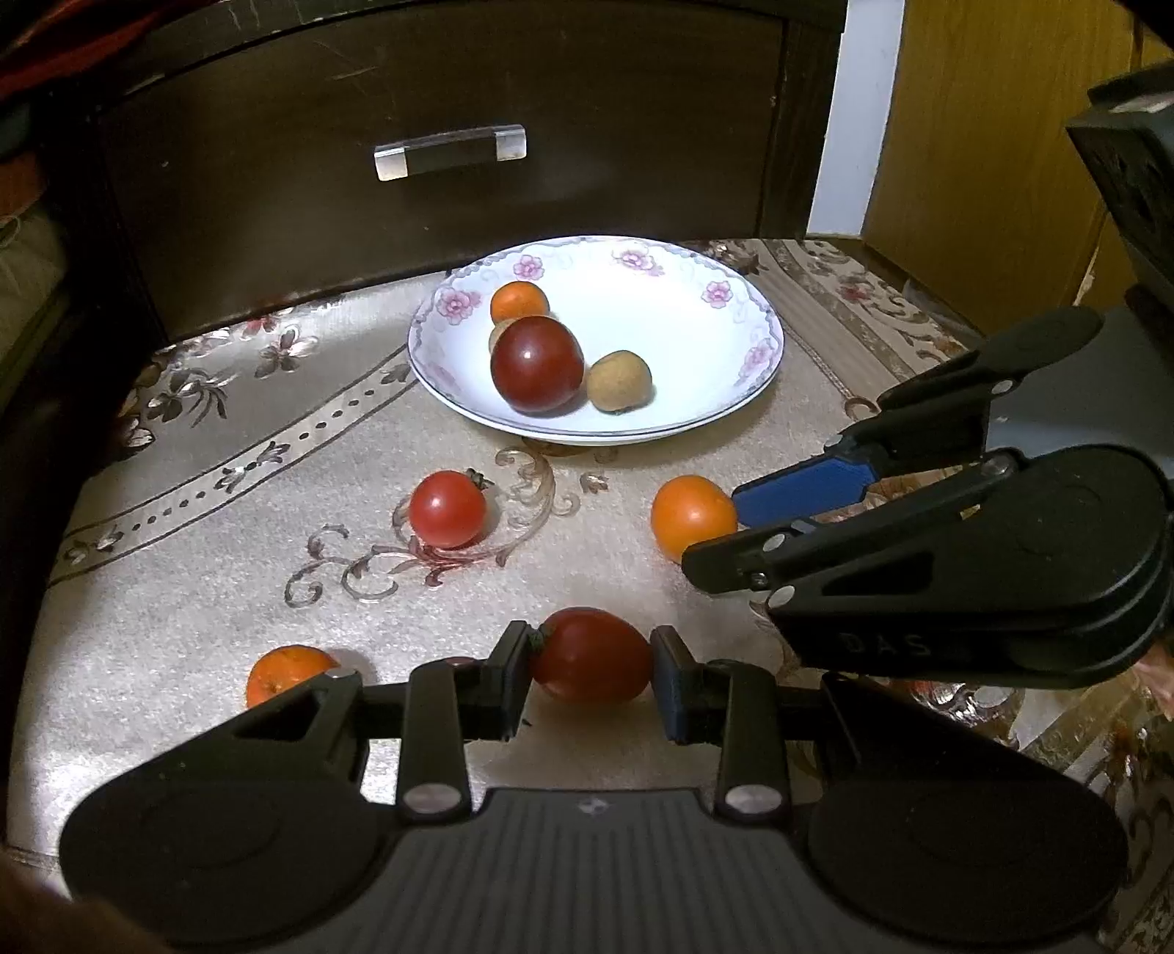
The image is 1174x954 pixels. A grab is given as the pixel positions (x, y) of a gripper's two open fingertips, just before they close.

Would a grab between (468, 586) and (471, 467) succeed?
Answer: No

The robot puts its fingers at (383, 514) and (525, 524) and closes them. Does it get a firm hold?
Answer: Yes

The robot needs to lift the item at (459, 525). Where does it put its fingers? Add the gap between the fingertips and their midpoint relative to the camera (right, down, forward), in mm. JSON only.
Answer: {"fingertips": [[391, 511], [516, 534]], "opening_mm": 51, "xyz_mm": [-53, 5, 202]}

